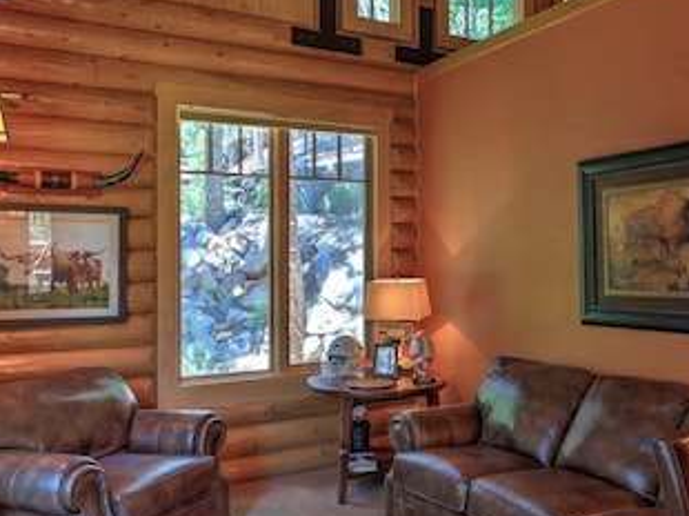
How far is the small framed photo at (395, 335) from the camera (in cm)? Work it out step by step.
Edge pixels: (369, 332), (414, 332)
Physical size ~ 31.3 cm
Apparent size = 414 - 369 = 45 px
Focal length ~ 780 px
Distance = focal length * physical size / apparent size = 780 * 31.3 / 45 = 542.5 cm
